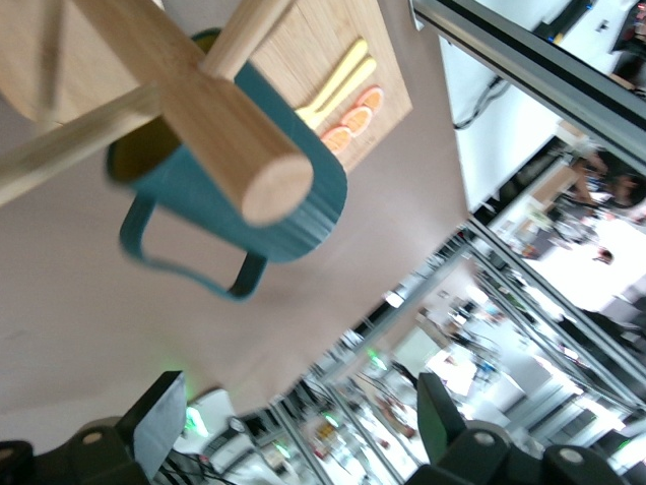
[request] which is nearer, the cup at pixel (x=303, y=217) or the post at pixel (x=201, y=111)
[reply] The post.
[request] So how far away from us is the surface at (x=416, y=470) in this picture?
[reply] 8.5 centimetres.
[request] Quick one: the surface at (x=245, y=203) or the surface at (x=284, y=301), which is farther out from the camera?
[reply] I think the surface at (x=284, y=301).
[request] How far from the camera would you say the surface at (x=146, y=395) is?
[reply] Depth: 13.1 centimetres.
[request] What's the distance from my viewpoint to the surface at (x=248, y=107)?
[reply] I'd estimate 11.1 centimetres.
[request] The surface at (x=389, y=77) and the surface at (x=200, y=143): which of them is farther from the lens?
[reply] It's the surface at (x=389, y=77).
[request] how far away is the cup at pixel (x=303, y=217) from the post at pixel (x=201, y=111)
[reply] About 8.5 centimetres.
